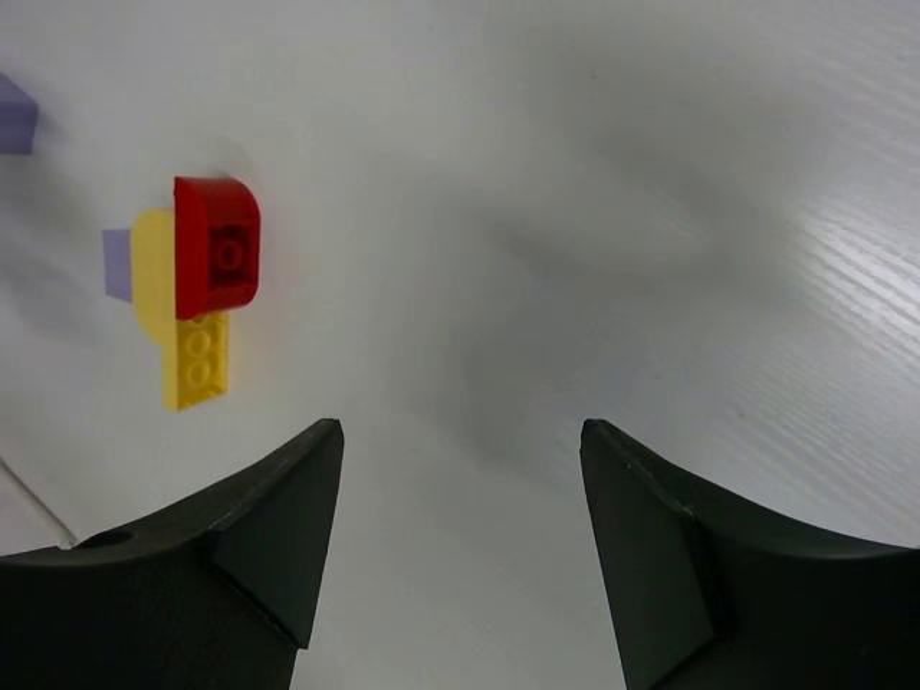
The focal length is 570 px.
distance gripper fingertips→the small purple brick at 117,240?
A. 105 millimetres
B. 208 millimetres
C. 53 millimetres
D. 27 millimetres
B
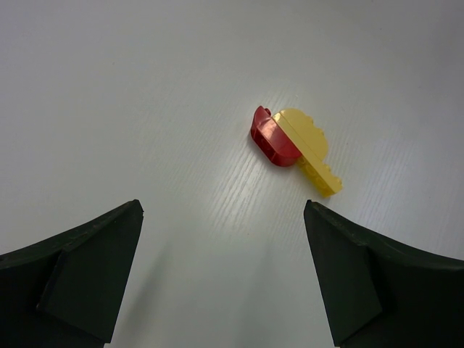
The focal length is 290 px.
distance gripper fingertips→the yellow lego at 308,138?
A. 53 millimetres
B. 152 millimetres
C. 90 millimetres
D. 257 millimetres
B
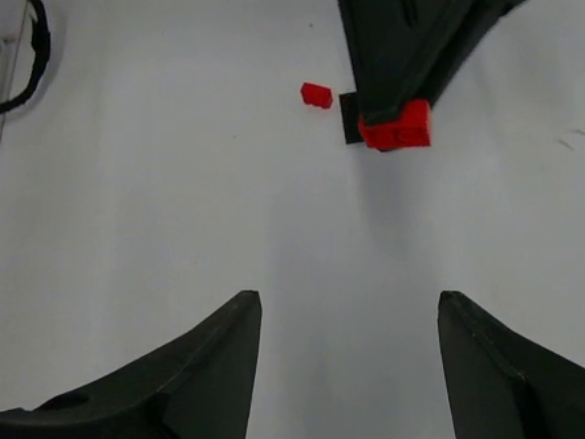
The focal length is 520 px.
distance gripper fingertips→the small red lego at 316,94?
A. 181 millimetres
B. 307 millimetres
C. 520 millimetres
B
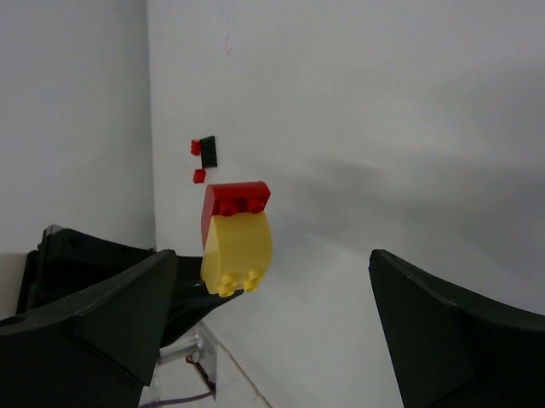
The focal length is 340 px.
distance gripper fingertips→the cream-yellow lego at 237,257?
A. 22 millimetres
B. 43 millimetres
B
